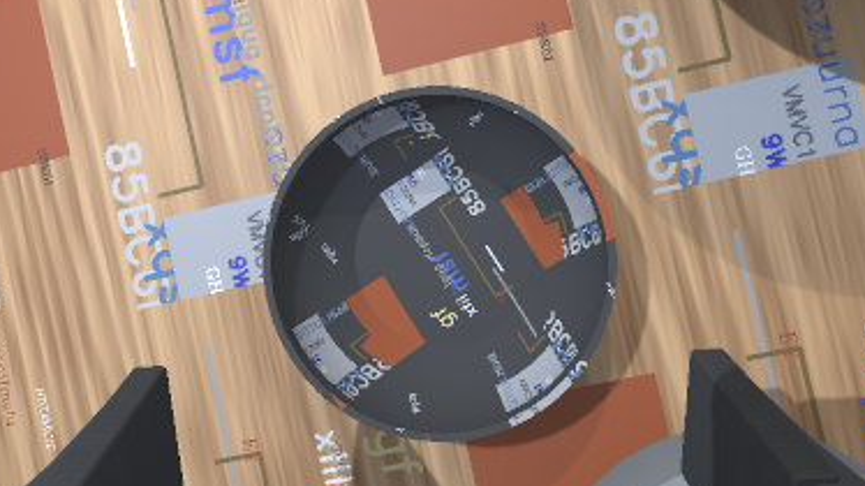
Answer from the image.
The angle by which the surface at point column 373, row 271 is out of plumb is 90 deg.
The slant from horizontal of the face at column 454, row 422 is 73 deg.
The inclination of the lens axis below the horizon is 84 deg.
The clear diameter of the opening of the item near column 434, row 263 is 82 mm.
